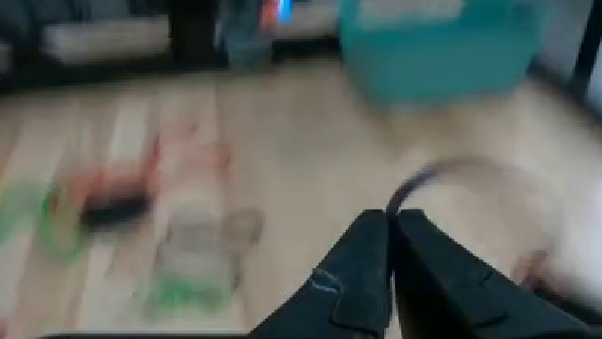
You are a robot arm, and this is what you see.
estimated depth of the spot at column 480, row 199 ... 39 centimetres
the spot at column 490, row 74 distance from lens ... 48 centimetres
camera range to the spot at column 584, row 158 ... 42 centimetres
